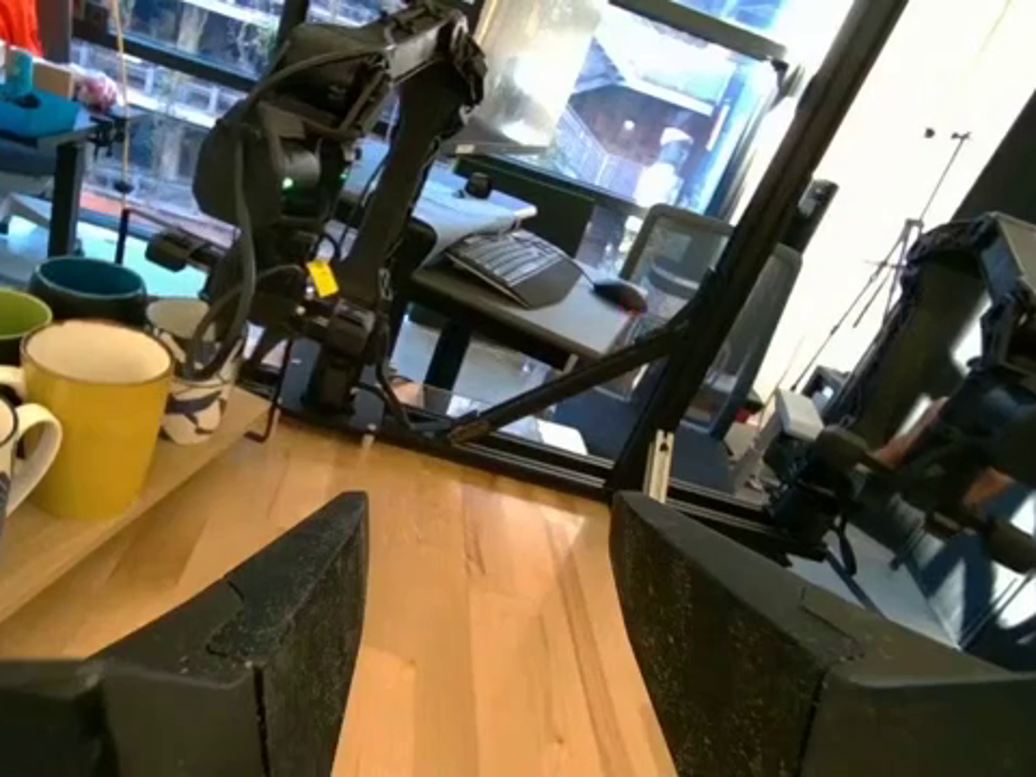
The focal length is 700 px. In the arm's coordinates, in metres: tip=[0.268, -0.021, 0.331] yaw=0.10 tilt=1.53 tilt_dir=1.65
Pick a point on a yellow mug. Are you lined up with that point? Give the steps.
Yellow mug: at (106, 411)
Going straight down, the gripper lands: below the picture
Error right in the picture ≈ -0.166 m
Error up in the picture ≈ 0.322 m
Picture right, in the arm's axes = (cos(yaw), sin(yaw)) = (cos(0.10), sin(0.10)) = (0.995, 0.100)
Picture up, in the arm's axes = (-sin(yaw), cos(yaw)) = (-0.100, 0.995)
Move = error right × picture right + error up × picture up = -0.166 × (0.995, 0.100) + 0.322 × (-0.100, 0.995) = (-0.197, 0.304) m
Goal = tip + move = (0.268, -0.021) + (-0.197, 0.304) = (0.071, 0.283) m
Length of the move = √((-0.197)² + 0.304²) = 0.362 m
Lined up (within 0.02 m)? 0.362 ≥ 0.02, so no
